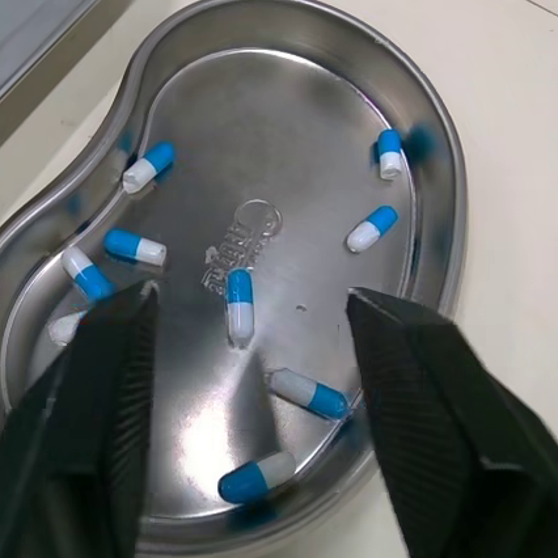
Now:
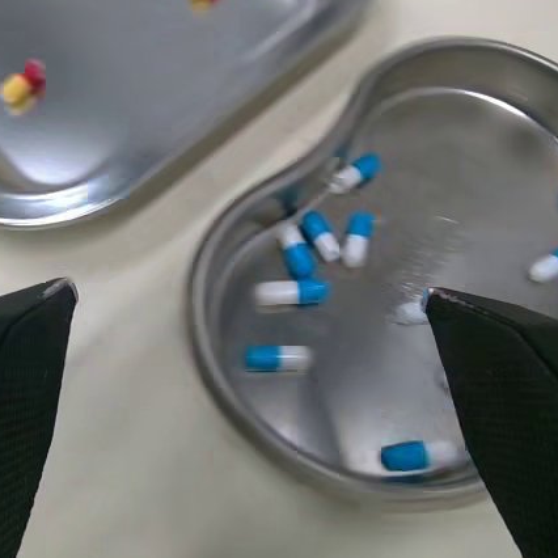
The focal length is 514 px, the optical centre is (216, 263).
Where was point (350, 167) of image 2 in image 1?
[142, 159]
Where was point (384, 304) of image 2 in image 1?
[206, 315]
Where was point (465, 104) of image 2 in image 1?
[257, 64]
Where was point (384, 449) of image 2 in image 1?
[221, 482]
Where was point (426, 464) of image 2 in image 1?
[265, 486]
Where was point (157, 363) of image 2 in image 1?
out of view
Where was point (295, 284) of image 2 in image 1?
hidden
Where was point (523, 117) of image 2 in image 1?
[319, 70]
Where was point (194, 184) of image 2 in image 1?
out of view
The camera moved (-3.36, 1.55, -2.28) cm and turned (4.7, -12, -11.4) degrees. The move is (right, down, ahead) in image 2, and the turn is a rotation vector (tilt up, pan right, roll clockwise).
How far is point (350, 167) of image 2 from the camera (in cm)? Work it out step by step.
In image 1: (142, 159)
Lens distortion: small
Without the rotation = (142, 159) rotated by (-4.7, 12, 11.4) degrees = (267, 201)
Parallax in x = 267 - 350 = -83 px
Pixels from centre = 267 - 216 = 51 px
Depth = (focal length * move right - pixels from centre * move ahead) / parallax = (514 * (-3.36) - 51 * (-2.28)) / (-83) = (-1727.04 - (-116.28)) / (-83) = -1610.76 / (-83) = 19.4 cm
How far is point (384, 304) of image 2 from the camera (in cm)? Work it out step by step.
In image 1: (206, 315)
Lens distortion: small
Without the rotation = (206, 315) rotated by (-4.7, 12, 11.4) degrees = (300, 367)
Parallax in x = 300 - 384 = -84 px
Pixels from centre = 300 - 216 = 84 px
Depth = (focal length * move right - pixels from centre * move ahead) / parallax = (514 * (-3.36) - 84 * (-2.28)) / (-84) = (-1727.04 - (-191.52)) / (-84) = -1535.52 / (-84) = 18.3 cm
